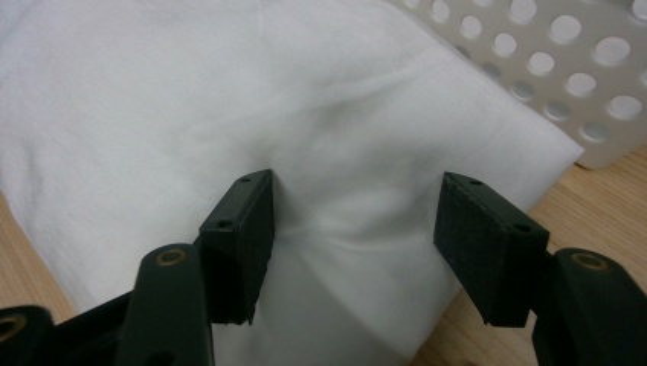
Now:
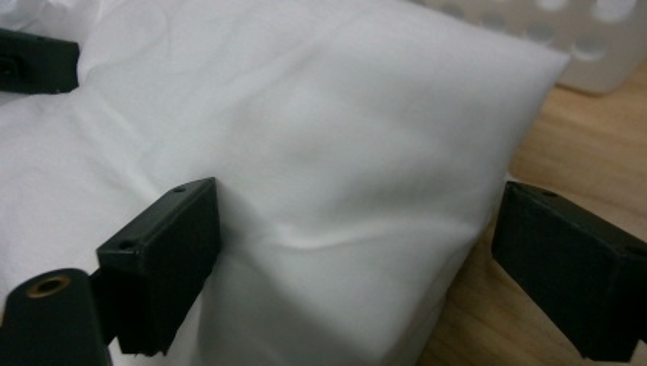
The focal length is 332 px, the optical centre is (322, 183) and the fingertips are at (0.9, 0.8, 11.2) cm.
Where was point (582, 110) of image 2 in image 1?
[573, 178]
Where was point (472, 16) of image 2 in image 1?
[507, 79]
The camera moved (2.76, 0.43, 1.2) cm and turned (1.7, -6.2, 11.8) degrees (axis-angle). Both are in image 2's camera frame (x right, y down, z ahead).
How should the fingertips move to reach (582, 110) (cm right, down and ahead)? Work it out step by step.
In image 1: (573, 178)
Lens distortion: small
With the camera's turn undone = (573, 178) rotated by (-1.7, 6.2, -11.8) degrees = (628, 128)
Parallax in x = 628 − 582 = 46 px
Pixels from centre = 628 − 322 = 306 px
Depth = (focal length × move right − pixels from centre × move ahead) ÷ parallax = (332 × 2.76 − 306 × 1.2) ÷ 46 = (916.32 − 367.2) ÷ 46 = 549.12 ÷ 46 = 11.9 cm
Right of the camera = (x − centre x) × depth ÷ focal length = (582 − 322) × 11.9 ÷ 332 = 9.3 cm
Down from the camera = (y − centre y) × depth ÷ focal length = (110 − 183) × 11.9 ÷ 332 = -2.6 cm
From the fingertips = (right, down, depth) − fingertips = (9.3, -2.6, 11.9) − (0.9, 0.8, 11.2) = (8.4, -3.4, 0.7) cm
Between the fingers? no
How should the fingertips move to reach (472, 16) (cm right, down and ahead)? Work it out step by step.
In image 1: (507, 79)
Lens distortion: small
With the camera's turn undone = (507, 79) rotated by (-1.7, 6.2, -11.8) degrees = (528, 42)
Parallax in x = 528 − 472 = 56 px
Pixels from centre = 528 − 322 = 206 px
Depth = (focal length × move right − pixels from centre × move ahead) ÷ parallax = (332 × 2.76 − 206 × 1.2) ÷ 56 = (916.32 − 247.2) ÷ 56 = 669.12 ÷ 56 = 11.9 cm
Right of the camera = (x − centre x) × depth ÷ focal length = (472 − 322) × 11.9 ÷ 332 = 5.4 cm
Down from the camera = (y − centre y) × depth ÷ focal length = (16 − 183) × 11.9 ÷ 332 = -6.0 cm
From the fingertips = (right, down, depth) − fingertips = (5.4, -6.0, 11.9) − (0.9, 0.8, 11.2) = (4.5, -6.8, 0.7) cm
Between the fingers? no
